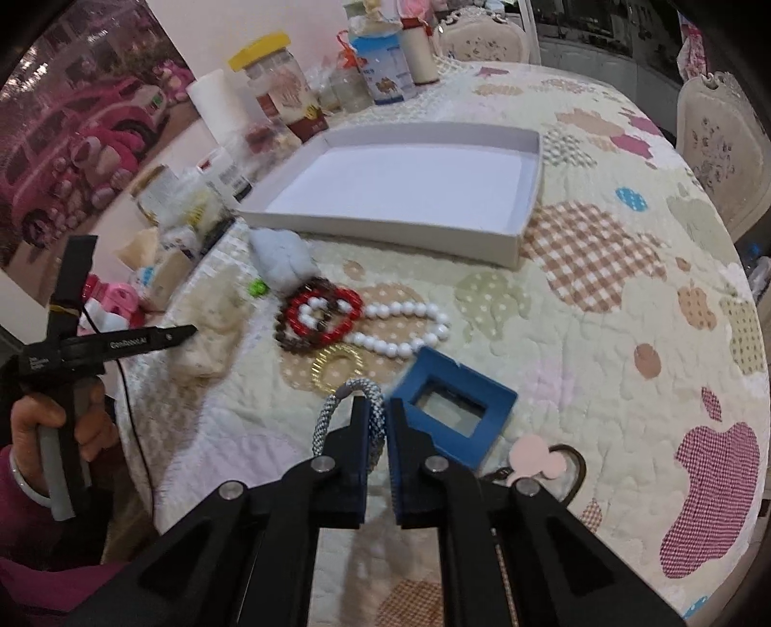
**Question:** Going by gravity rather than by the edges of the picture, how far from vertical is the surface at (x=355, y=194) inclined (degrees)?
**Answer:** About 89 deg.

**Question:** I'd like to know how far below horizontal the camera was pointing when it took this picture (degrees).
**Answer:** About 53 deg.

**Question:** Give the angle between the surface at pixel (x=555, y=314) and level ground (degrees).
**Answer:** About 0 deg.

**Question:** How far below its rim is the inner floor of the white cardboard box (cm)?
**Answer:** About 3.1 cm.

